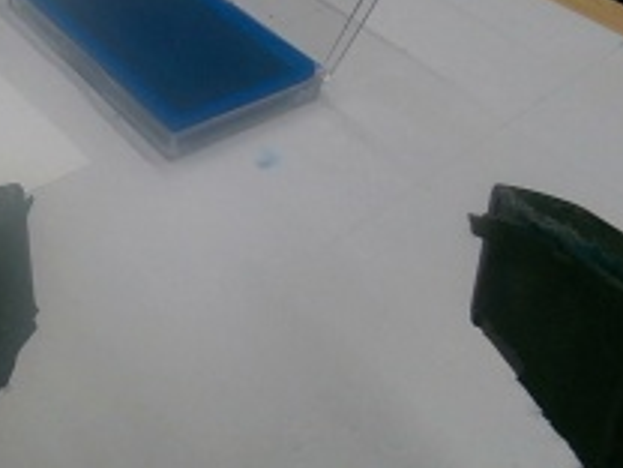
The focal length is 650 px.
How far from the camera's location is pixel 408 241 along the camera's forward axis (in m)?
0.255

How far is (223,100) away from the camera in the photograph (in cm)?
26.4

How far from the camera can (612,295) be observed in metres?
0.080

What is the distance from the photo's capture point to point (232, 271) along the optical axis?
223 mm

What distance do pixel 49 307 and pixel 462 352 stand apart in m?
0.134

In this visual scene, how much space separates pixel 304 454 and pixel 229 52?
7.03 inches

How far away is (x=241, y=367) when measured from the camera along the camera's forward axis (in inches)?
7.85

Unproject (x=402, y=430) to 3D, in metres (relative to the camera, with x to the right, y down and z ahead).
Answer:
(0.026, 0.057, 0.200)

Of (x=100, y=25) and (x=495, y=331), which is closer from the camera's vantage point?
(x=495, y=331)

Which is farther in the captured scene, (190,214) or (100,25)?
(100,25)

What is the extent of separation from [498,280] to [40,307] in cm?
14.5

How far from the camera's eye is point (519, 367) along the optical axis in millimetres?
98

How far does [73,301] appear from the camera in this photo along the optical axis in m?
0.199

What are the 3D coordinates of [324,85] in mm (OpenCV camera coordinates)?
(6, -71, 313)

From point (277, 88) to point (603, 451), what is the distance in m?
0.220

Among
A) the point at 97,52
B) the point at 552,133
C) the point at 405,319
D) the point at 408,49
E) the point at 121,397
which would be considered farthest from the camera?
the point at 408,49

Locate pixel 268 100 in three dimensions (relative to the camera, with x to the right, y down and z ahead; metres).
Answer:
(-0.019, -0.057, 0.275)

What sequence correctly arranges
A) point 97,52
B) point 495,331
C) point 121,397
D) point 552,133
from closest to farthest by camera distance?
point 495,331
point 121,397
point 97,52
point 552,133

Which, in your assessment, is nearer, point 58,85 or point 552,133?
point 58,85

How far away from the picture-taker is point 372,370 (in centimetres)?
21.1

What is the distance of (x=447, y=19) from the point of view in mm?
389

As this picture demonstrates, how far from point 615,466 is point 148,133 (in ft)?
0.692

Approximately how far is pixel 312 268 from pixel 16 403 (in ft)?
0.354
